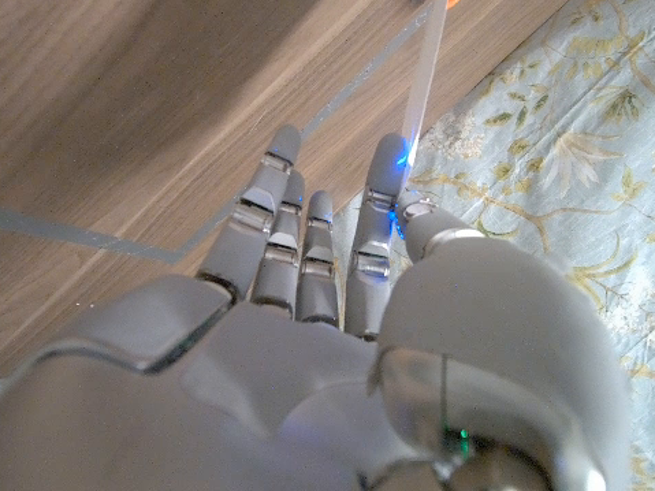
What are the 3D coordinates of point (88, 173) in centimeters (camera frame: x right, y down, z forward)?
(-19.9, -5.6, 27.1)

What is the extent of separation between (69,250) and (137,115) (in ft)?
0.491

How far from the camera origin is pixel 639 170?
0.462 metres

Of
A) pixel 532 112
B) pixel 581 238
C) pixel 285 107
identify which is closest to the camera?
pixel 285 107

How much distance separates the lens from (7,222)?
261mm

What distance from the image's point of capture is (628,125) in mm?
474

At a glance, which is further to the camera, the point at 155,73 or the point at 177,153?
the point at 177,153

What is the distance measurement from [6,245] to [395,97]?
0.469 m

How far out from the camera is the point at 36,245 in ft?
0.946

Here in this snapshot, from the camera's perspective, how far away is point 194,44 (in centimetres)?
24.7

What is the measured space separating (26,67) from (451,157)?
0.578 meters

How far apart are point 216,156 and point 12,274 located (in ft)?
0.676

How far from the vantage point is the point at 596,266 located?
0.472 metres

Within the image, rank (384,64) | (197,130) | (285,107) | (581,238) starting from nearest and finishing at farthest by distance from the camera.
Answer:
(197,130) < (285,107) < (384,64) < (581,238)

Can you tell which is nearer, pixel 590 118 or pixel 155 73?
pixel 155 73

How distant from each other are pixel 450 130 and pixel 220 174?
0.454m

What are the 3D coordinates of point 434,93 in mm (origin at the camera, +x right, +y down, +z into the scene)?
(187, -242, 523)

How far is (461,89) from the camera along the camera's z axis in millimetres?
575

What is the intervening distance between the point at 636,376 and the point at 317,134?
1.966 ft

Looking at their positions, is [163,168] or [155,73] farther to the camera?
[163,168]

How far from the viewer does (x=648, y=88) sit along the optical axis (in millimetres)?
470

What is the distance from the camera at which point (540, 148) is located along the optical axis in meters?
0.531

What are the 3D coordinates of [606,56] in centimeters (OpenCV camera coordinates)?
(48.5, -30.2, 50.6)
